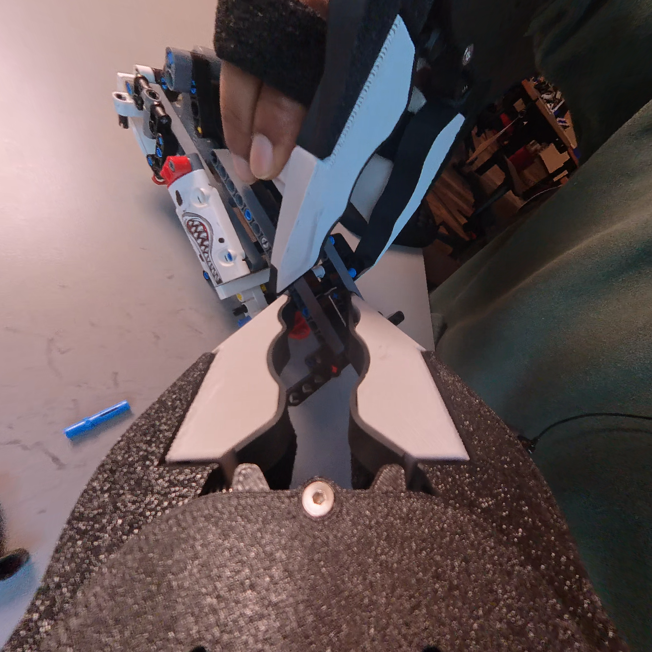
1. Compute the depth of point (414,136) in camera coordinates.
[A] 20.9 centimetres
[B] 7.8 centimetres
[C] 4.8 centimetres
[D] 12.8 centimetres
D
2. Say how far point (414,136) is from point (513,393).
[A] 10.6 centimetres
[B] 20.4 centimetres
B
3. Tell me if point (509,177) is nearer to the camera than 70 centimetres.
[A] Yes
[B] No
B
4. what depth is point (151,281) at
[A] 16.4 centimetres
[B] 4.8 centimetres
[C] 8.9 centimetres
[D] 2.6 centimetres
A
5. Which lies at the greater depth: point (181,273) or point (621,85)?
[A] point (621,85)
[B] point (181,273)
A
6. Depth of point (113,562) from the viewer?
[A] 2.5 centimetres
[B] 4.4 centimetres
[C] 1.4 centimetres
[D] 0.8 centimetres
B
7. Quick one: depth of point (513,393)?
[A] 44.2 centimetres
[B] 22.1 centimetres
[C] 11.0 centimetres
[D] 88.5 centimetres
B
